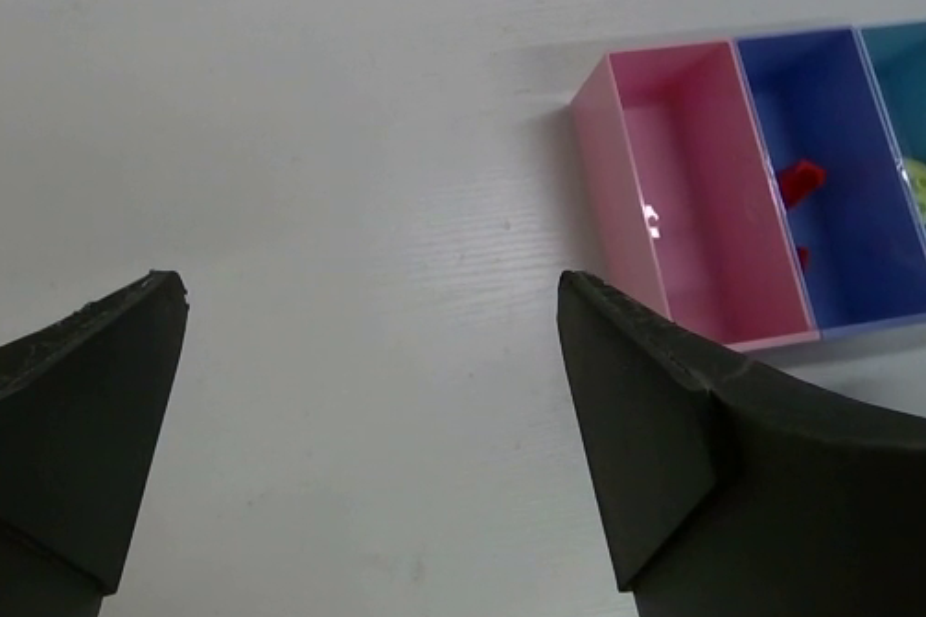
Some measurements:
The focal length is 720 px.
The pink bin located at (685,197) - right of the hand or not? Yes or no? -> Yes.
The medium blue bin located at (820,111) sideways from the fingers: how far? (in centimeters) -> The TCP must translate sideways to align with the medium blue bin located at (820,111), by 26.5 centimeters right.
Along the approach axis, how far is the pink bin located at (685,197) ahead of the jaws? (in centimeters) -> Measured along the approach axis, the fingertips are short of the pink bin located at (685,197) by 20.2 centimeters.
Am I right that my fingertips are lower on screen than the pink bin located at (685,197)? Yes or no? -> Yes.
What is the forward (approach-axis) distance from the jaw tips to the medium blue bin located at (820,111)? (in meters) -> The approach-axis offset between the TCP and the medium blue bin located at (820,111) is 0.236 meters.
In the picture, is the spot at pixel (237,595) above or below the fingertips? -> The spot at pixel (237,595) appears below the fingertips in the picture.
